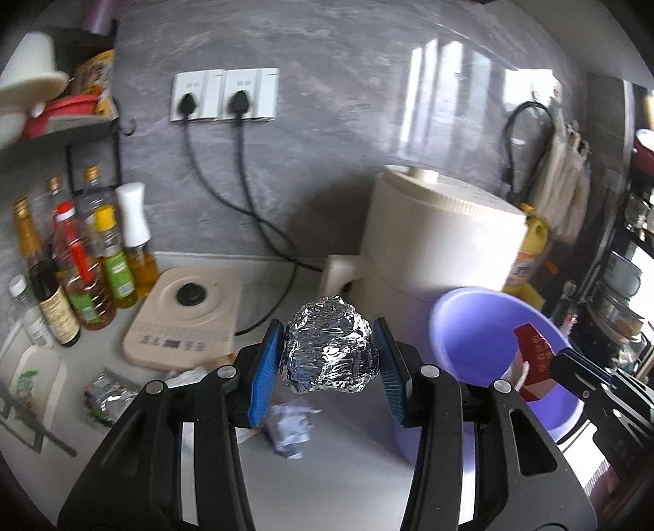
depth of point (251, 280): 0.472 m
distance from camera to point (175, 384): 0.223 m
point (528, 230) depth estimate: 0.444 m
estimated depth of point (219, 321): 0.344 m
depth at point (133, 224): 0.326 m
